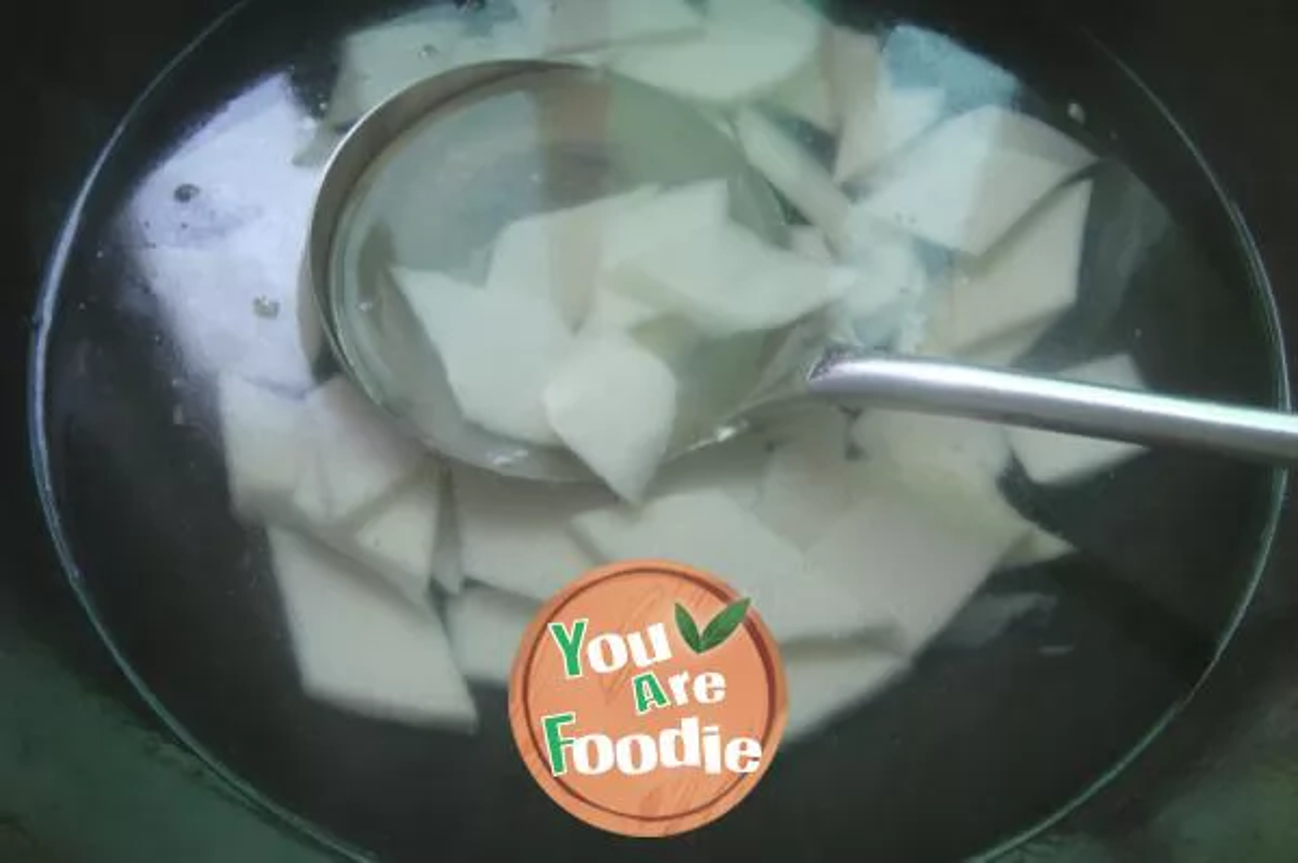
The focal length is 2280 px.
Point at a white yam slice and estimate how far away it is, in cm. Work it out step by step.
Pixel: (730, 559)
Edge pixels: (583, 513), (885, 623)
Apparent span = sqrt((885 - 583)**2 + (623 - 513)**2) = 321 px
True span ~ 6.0 cm
Distance = focal length * true span / apparent span = 2280 * 6.0 / 321 = 42.6 cm
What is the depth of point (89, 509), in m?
0.44
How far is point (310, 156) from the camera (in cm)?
45.9
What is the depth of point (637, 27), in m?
0.47
